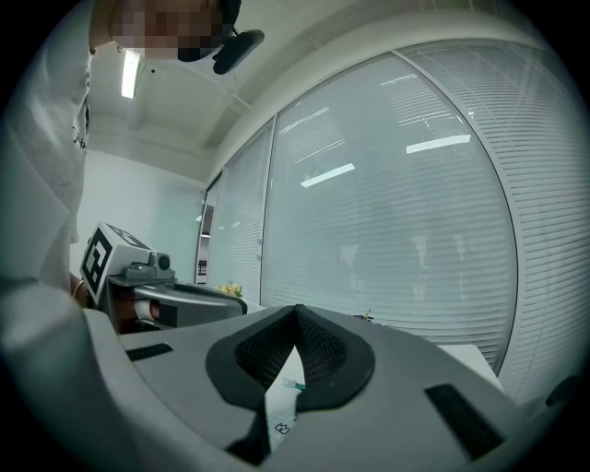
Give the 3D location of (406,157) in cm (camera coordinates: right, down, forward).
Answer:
(39.5, -28.6, 38.5)

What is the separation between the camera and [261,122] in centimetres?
119.3

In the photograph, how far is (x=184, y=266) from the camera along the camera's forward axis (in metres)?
1.912

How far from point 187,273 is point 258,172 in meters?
2.079

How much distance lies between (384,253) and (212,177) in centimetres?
257.3

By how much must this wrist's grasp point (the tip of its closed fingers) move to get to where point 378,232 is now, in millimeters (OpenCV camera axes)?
(287, -66, 330)

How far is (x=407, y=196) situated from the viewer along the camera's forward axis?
380 millimetres

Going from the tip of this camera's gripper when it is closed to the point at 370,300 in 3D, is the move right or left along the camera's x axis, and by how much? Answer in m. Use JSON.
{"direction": "right", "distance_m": 0.258}

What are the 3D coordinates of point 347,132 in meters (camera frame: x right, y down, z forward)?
(0.244, -0.502, 0.557)

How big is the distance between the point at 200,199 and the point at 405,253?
2873 millimetres

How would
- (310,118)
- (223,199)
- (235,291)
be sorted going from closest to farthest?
(235,291) → (310,118) → (223,199)

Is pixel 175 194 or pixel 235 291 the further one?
pixel 175 194

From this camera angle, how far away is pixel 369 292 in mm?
424

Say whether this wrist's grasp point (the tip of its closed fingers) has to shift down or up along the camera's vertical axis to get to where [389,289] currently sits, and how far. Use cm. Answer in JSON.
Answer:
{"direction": "down", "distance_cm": 11.9}

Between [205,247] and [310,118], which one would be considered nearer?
[310,118]

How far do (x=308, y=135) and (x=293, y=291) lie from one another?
0.874m

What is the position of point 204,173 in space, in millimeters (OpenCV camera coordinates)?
(-1798, -1227, 2300)

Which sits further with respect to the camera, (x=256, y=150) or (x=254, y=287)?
(x=256, y=150)

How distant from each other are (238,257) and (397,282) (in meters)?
0.972

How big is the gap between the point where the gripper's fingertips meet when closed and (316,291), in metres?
0.488

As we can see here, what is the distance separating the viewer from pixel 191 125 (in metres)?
1.836

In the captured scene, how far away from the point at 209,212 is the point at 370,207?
255.3cm

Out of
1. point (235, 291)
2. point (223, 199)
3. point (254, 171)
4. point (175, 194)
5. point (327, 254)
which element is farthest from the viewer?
point (175, 194)

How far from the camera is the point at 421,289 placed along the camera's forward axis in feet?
1.050

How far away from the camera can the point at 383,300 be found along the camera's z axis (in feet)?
1.284

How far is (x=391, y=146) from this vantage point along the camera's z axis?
0.422 metres

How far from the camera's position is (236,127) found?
182.4cm
